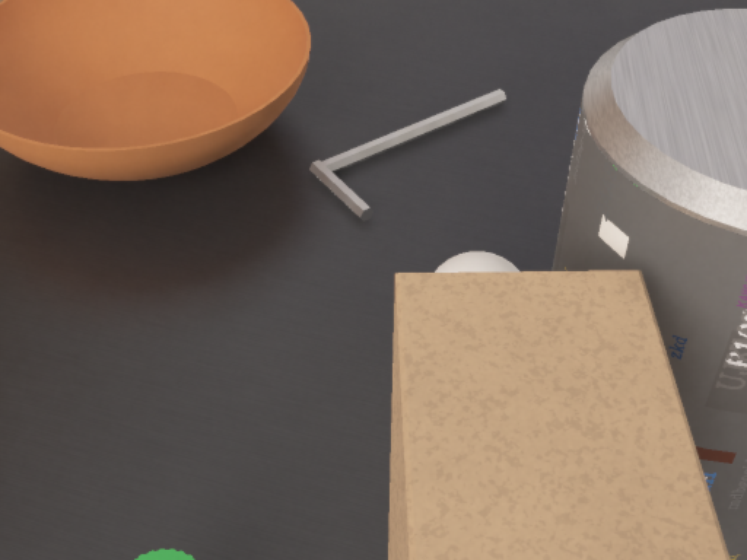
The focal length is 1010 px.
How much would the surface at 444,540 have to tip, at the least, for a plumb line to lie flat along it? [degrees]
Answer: 90 deg.
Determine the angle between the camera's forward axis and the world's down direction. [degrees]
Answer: 46 deg.
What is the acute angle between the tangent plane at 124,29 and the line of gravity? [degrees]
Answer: 48 deg.
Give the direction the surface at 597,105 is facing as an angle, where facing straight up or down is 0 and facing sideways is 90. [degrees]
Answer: 45 deg.
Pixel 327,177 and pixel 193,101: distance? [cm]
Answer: 7.1 centimeters.
